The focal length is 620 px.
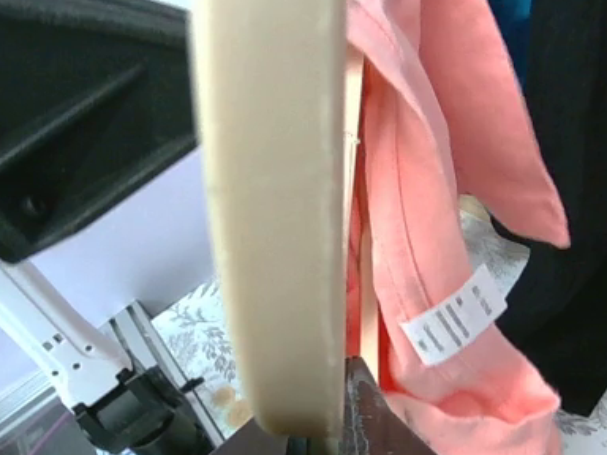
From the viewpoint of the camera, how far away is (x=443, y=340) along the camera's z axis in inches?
8.33

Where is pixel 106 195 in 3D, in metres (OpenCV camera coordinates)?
(-0.052, -0.008, 0.167)

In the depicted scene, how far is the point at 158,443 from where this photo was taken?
0.590 metres

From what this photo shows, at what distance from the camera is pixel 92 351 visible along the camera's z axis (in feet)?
1.730

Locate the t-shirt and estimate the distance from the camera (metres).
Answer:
[427, 176], 0.191 metres

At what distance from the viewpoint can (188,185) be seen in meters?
0.878

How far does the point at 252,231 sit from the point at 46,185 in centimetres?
11.7

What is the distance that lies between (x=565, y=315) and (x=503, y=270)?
0.167 meters

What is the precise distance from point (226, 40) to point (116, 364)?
528mm

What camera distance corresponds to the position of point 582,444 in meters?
0.492

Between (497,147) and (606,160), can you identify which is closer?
(497,147)

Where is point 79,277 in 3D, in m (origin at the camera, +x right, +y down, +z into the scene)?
(-0.305, 0.069, 0.853)

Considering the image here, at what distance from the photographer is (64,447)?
813 millimetres

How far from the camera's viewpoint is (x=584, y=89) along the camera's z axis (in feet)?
1.012

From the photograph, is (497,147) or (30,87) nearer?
(30,87)

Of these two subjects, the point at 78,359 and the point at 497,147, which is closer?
the point at 497,147

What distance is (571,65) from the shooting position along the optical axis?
309 millimetres
